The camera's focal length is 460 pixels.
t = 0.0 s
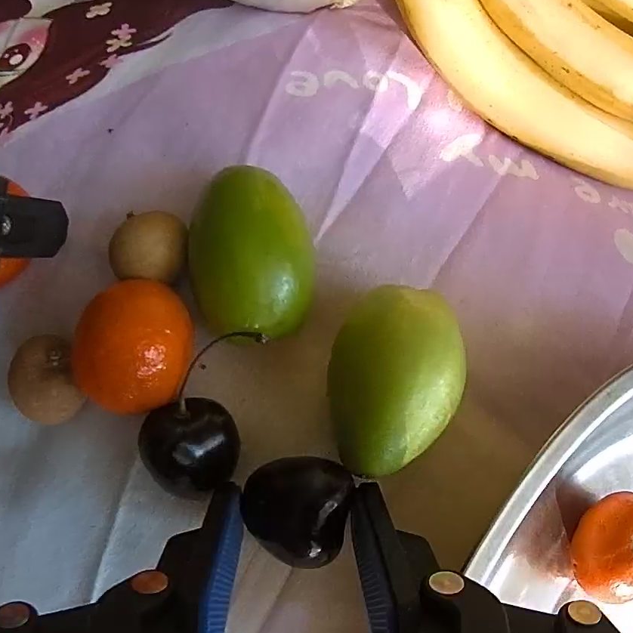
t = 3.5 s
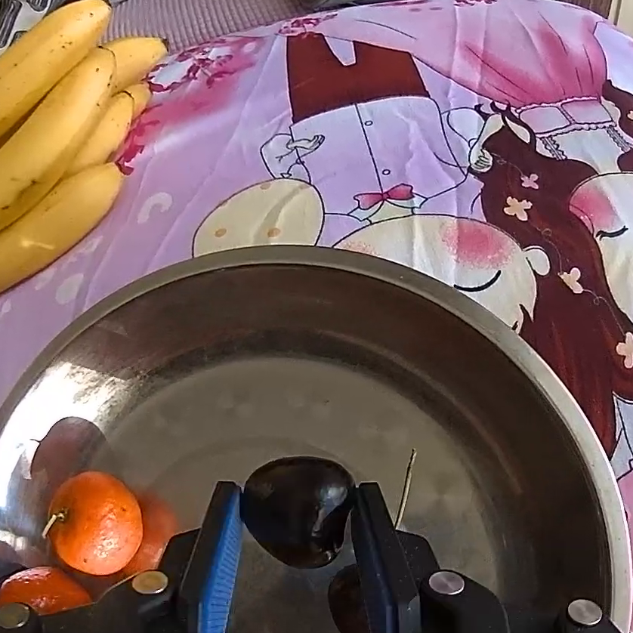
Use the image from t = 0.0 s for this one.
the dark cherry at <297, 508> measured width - 1.1 inches.
